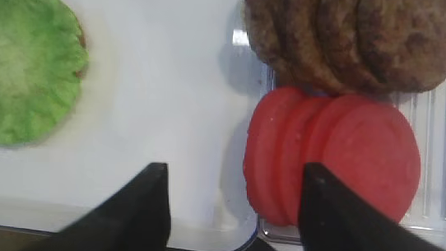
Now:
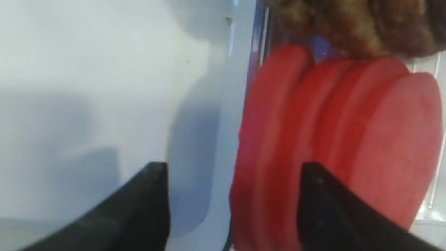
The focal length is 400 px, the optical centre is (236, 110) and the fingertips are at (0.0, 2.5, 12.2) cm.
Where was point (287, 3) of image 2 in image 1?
[272, 60]
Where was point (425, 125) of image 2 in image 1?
[395, 142]
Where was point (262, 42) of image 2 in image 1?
[271, 88]
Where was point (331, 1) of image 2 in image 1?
[295, 57]
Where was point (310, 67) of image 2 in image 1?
[301, 101]
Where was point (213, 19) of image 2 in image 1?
[250, 82]
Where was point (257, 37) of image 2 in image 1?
[268, 87]
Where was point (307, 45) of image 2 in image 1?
[301, 89]
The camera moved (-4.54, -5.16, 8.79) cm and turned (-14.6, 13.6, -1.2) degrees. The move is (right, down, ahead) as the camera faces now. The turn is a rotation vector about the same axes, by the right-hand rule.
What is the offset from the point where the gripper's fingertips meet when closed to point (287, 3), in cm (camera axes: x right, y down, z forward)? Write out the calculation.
Match in image 1: (272, 60)
Lens distortion: small
Corrected for the turn = (272, 60) rotated by (14.6, -13.6, 1.2) degrees = (177, -51)
Parallax in x = 177 − 287 = -110 px
Pixels from centre = 177 − 236 = -59 px
Depth = (focal length × move right − pixels from centre × move ahead) / parallax = (400 × (-4.54) − (-59) × 8.79) / (-110) = (-1816 − (-518.61)) / (-110) = -1297.39 / (-110) = 11.8 cm
Right of the camera = (x − centre x) × depth / focal length = (287 − 236) × 11.8 / 400 = 1.5 cm
Down from the camera = (y − centre y) × depth / focal length = (3 − 110) × 11.8 / 400 = -3.2 cm
Offset = (right, down, depth) − fingertips = (1.5, -3.2, 11.8) − (0.0, 2.5, 12.2) = (1.5, -5.7, -0.4) cm
Between the fingers? no
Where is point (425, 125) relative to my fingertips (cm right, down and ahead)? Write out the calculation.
Match in image 1: (395, 142)
Lens distortion: small
Corrected for the turn = (395, 142) rotated by (14.6, -13.6, 1.2) degrees = (294, 42)
Parallax in x = 294 − 425 = -131 px
Pixels from centre = 294 − 236 = 58 px
Depth = (focal length × move right − pixels from centre × move ahead) / parallax = (400 × (-4.54) − 58 × 8.79) / (-131) = (-1816 − 509.82) / (-131) = -2325.82 / (-131) = 17.8 cm
Right of the camera = (x − centre x) × depth / focal length = (425 − 236) × 17.8 / 400 = 8.4 cm
Down from the camera = (y − centre y) × depth / focal length = (125 − 110) × 17.8 / 400 = 0.7 cm
Offset = (right, down, depth) − fingertips = (8.4, 0.7, 17.8) − (0.0, 2.5, 12.2) = (8.4, -1.8, 5.6) cm
Between the fingers? no
